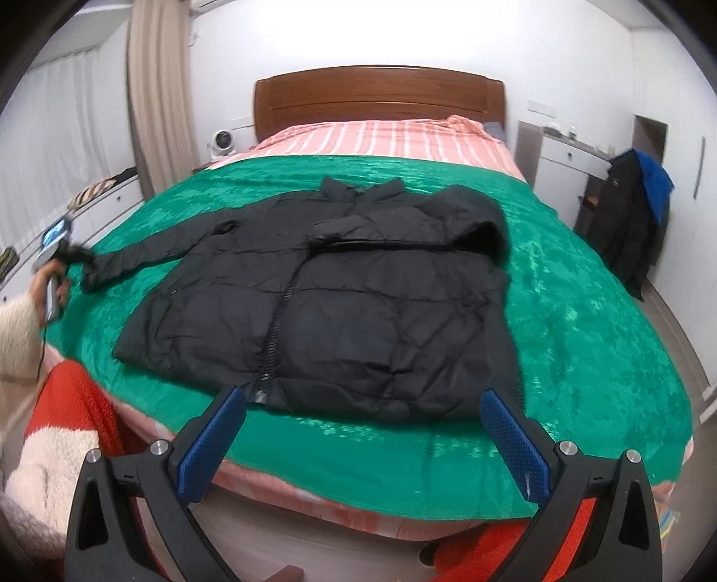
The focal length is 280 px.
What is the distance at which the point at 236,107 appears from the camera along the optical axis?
190.2 centimetres

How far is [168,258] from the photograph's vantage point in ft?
1.548

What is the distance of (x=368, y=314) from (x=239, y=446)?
7.06 inches

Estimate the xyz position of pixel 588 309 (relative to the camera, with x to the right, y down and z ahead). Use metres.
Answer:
(0.350, 0.014, 0.321)

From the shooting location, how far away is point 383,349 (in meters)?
0.241

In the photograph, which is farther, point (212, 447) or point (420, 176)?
point (420, 176)

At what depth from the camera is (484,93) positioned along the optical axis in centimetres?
143.9

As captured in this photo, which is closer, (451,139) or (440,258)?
(440,258)

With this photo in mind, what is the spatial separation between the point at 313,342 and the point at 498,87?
220.5 cm

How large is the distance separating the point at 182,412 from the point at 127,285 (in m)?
0.375

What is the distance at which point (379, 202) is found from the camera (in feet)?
1.830

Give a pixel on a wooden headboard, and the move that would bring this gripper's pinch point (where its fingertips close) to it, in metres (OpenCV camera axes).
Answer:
[376, 93], offset (0.117, -1.543, 1.491)

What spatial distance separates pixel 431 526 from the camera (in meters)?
0.178

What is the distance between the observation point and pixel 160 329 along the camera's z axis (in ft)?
0.995

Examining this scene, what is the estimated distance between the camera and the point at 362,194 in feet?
1.971

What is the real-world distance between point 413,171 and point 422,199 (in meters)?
0.438

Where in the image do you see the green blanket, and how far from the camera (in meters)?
(582,313), 0.317 meters

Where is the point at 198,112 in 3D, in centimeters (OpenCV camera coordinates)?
(-161.7, -188.2, 195.7)

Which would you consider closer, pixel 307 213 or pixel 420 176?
pixel 307 213

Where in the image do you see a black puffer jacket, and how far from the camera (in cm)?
(358, 291), 28.7 cm

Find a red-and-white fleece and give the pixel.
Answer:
(67,425)
